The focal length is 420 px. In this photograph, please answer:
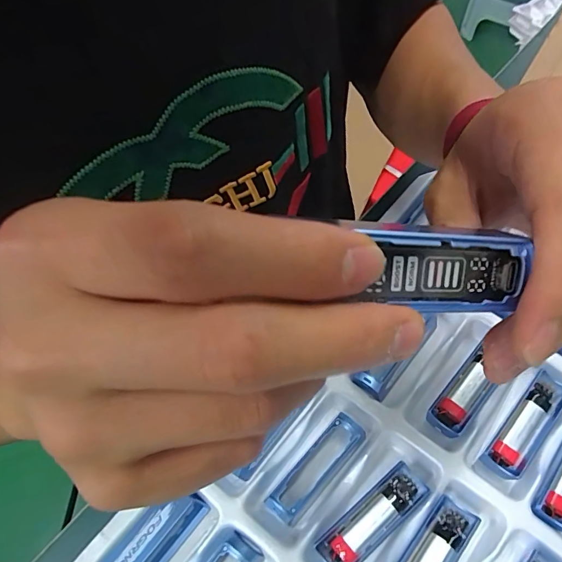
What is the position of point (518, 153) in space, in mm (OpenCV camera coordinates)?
(75, -38, 130)

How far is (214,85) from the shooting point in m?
0.228

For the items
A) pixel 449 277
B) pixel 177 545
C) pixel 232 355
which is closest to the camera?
pixel 232 355

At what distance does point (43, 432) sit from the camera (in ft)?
0.333

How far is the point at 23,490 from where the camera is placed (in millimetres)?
480

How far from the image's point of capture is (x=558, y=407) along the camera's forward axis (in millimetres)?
264

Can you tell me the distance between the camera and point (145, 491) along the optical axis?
0.354 feet

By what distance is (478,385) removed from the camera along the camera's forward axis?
281mm

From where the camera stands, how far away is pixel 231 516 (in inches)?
9.99

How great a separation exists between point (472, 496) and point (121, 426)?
0.800ft

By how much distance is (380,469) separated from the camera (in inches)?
10.78

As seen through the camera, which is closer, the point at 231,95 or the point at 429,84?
the point at 231,95

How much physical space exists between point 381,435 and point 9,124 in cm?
42.5

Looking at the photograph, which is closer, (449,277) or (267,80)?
(449,277)

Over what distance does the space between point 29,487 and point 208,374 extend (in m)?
0.537

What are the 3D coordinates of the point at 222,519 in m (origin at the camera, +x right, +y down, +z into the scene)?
(-0.036, 0.155, 0.254)

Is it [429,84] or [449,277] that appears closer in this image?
[449,277]

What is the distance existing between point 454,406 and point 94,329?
0.255m

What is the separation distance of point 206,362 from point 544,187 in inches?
4.09

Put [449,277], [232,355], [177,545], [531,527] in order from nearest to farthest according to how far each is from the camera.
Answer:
[232,355], [449,277], [531,527], [177,545]

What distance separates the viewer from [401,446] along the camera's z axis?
0.276m

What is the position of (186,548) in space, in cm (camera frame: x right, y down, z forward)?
(-6.2, 18.0, 26.4)
